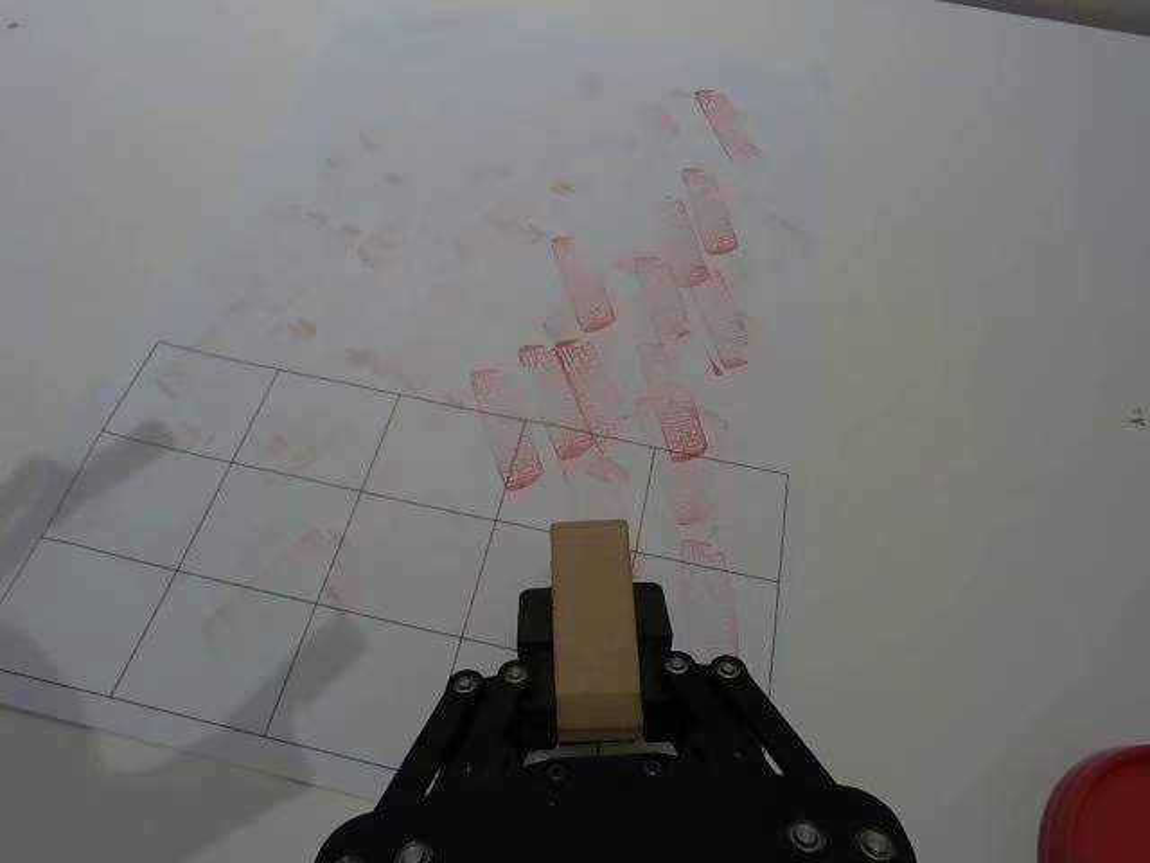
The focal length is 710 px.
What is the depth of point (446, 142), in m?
0.230
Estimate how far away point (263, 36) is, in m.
0.248
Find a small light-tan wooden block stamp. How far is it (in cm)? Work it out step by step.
Position in the image: (593, 601)
Endpoints: (590, 522), (600, 740)
Apparent size = sqrt((600 - 590)^2 + (740 - 522)^2) = 218 px
Real size: about 4.6 cm
Depth = focal length * real size / apparent size = 710 * 4.6 / 218 = 15.0 cm
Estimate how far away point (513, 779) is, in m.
0.112
